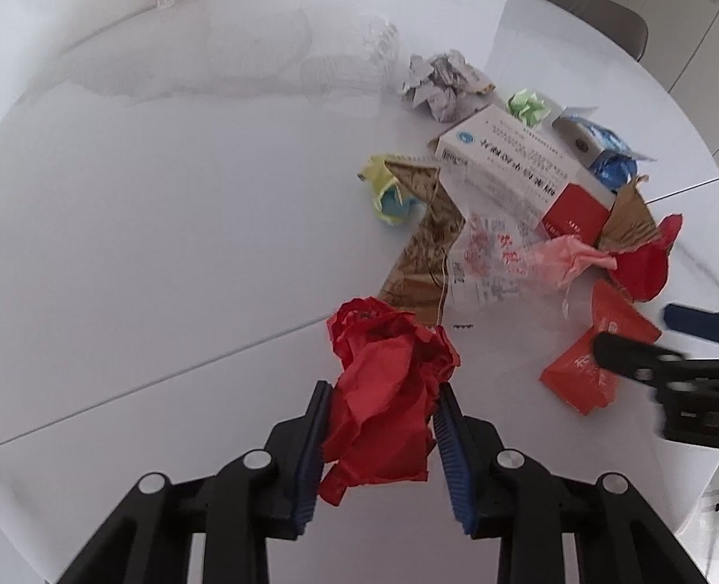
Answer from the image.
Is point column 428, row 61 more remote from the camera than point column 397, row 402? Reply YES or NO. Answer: YES
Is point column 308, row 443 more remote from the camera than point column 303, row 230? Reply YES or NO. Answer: NO
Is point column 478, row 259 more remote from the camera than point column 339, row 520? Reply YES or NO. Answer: YES
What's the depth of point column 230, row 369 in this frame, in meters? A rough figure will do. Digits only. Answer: 0.17
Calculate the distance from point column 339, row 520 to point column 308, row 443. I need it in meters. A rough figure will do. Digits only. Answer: 0.09
